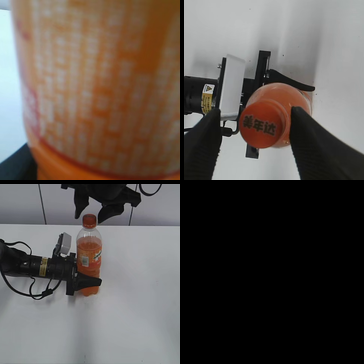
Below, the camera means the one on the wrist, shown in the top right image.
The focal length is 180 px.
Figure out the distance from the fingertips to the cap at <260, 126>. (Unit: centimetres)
0.8

